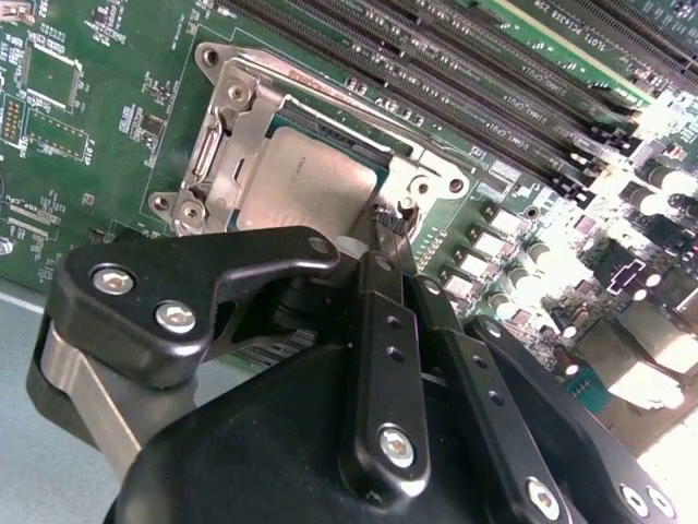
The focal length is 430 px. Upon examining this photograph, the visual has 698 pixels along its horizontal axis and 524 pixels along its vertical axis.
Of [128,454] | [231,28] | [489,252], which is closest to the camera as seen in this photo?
[128,454]

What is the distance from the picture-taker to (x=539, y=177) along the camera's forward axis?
153mm

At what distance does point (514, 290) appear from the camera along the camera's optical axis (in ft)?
0.583

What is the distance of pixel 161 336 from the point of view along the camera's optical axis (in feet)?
0.221

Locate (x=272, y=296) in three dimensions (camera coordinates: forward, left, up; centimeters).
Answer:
(11.0, 1.9, -1.0)

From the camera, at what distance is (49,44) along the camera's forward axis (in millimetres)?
136

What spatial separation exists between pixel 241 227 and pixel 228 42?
60mm

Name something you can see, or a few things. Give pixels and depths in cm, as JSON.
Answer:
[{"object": "cpu cover", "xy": [235, 138], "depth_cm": 14.3}]

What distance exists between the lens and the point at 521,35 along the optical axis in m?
0.134

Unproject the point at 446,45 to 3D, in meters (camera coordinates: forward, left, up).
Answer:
(0.134, -0.031, 0.066)

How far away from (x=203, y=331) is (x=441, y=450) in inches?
1.82

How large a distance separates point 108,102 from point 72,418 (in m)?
0.110

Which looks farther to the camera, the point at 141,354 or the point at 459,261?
the point at 459,261

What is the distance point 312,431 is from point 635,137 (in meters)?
0.136

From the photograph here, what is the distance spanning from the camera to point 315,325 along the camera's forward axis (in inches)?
4.50

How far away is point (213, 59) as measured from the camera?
0.139 meters

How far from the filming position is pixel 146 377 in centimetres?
6.9

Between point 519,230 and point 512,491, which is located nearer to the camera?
point 512,491
